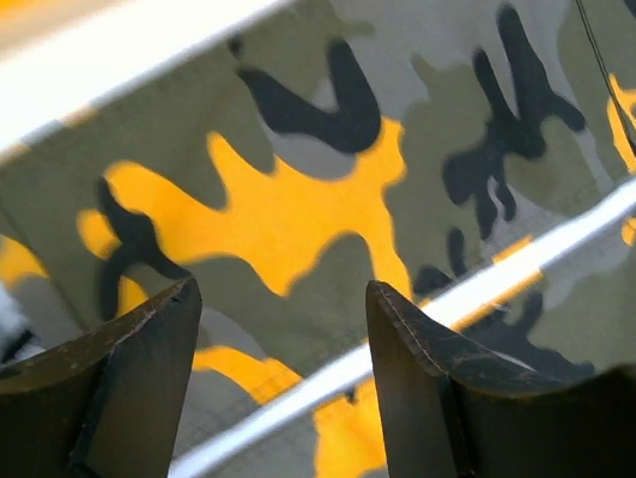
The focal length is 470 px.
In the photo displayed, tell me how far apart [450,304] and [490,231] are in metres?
0.050

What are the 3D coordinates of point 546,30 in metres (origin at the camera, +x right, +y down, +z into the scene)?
(0.137, -0.125, 0.286)

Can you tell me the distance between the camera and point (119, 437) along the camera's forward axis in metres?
0.084

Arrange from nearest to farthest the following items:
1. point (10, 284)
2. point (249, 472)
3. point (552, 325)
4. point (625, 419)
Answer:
point (625, 419) < point (10, 284) < point (249, 472) < point (552, 325)

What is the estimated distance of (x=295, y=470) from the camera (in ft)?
0.893

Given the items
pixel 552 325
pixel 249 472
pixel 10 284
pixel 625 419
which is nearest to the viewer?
pixel 625 419

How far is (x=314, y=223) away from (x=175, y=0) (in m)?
0.135

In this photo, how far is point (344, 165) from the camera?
26.3cm

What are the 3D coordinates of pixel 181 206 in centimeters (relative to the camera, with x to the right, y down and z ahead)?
(-7.2, -1.7, 24.3)

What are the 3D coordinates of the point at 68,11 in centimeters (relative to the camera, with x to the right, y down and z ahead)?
(-12.2, -11.1, 22.3)

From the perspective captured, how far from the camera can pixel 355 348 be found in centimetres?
27.4

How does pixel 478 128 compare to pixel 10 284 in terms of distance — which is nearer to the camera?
pixel 10 284

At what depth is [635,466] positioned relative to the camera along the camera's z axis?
0.115 ft

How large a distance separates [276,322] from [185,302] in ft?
0.445

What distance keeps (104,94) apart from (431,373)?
0.219 meters

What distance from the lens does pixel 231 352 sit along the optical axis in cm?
25.7

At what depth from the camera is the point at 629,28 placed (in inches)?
11.81

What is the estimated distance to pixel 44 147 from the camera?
0.226 meters

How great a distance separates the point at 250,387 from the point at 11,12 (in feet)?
0.737

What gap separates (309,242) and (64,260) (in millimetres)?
128

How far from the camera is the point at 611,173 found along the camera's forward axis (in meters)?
0.306

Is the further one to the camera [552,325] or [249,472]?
[552,325]

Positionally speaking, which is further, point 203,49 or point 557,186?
point 557,186
